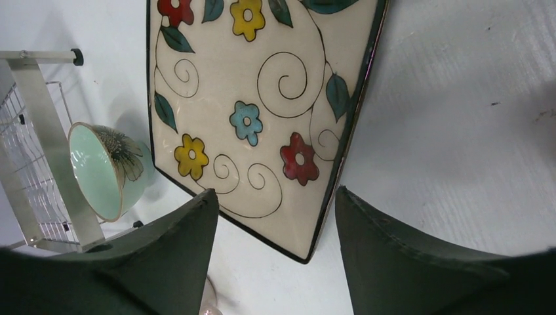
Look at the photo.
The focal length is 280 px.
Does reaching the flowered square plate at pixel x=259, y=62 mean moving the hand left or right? Left
